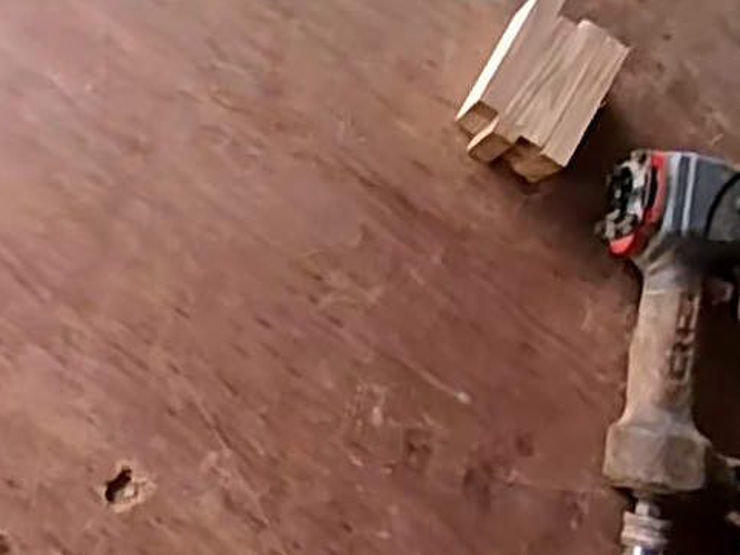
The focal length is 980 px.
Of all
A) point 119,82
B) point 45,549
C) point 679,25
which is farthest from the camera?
point 679,25

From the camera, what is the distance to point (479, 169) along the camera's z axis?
0.61m

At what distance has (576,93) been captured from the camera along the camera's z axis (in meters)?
0.58

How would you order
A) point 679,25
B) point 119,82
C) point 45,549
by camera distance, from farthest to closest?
1. point 679,25
2. point 119,82
3. point 45,549

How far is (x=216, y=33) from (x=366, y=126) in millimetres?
105

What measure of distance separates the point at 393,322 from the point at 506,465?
0.11m

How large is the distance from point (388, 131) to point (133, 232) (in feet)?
0.54

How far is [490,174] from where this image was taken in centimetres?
61.1

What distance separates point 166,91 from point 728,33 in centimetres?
35.4

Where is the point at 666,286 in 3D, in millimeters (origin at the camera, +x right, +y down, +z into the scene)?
(166, 6, 579)

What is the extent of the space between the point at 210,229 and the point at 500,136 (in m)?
0.17

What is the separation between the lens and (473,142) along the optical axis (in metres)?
0.60

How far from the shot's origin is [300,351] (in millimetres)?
562

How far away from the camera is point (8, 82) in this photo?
0.55 m

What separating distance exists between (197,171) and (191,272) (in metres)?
0.06

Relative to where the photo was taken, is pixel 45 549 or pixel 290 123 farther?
pixel 290 123

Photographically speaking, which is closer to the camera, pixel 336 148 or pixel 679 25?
pixel 336 148

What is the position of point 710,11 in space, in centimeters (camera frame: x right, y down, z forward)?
(21.1, -16.6, 65.5)

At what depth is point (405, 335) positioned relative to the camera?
0.58 meters

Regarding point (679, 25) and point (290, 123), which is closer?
point (290, 123)

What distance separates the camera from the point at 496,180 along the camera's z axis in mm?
612

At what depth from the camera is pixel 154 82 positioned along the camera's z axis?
569 mm

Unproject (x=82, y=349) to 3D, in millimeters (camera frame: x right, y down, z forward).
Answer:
(-161, 40, 533)
